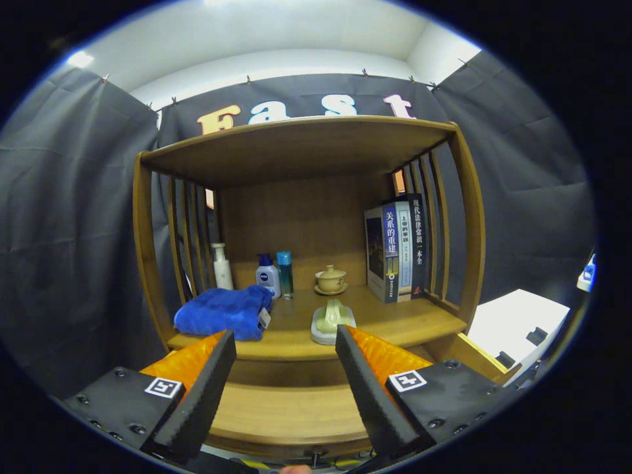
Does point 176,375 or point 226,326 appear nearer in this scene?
point 176,375

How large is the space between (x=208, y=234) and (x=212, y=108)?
134.1cm

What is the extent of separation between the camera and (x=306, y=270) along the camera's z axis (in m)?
0.64

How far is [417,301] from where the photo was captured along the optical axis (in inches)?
17.57

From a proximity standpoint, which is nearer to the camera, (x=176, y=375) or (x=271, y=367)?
(x=176, y=375)

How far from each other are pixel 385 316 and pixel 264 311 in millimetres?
248

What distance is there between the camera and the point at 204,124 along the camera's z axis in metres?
1.18

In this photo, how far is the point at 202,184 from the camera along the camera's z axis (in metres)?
0.50

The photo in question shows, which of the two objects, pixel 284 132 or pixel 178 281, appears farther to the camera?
pixel 178 281

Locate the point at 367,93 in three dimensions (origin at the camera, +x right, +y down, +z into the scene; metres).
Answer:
(0.422, -1.179, 1.192)

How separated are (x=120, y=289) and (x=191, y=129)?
1302 mm

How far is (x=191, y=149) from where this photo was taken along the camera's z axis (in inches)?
11.46

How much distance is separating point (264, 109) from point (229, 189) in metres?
1.00

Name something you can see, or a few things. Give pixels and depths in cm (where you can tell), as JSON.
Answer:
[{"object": "small dark knob", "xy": [315, 455]}, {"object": "wooden cabinet", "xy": [143, 250], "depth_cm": 27.0}, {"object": "saucer", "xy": [322, 292], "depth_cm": 56.2}, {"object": "drawer", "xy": [284, 411]}, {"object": "folded blue towel", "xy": [224, 313], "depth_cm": 33.2}, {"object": "blue cap", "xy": [267, 275], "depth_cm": 55.1}]

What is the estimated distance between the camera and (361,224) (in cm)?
64.1

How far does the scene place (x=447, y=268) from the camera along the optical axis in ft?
1.25

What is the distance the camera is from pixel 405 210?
0.45 metres

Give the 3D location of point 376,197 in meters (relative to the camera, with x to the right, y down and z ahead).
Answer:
(0.190, -0.138, 0.638)
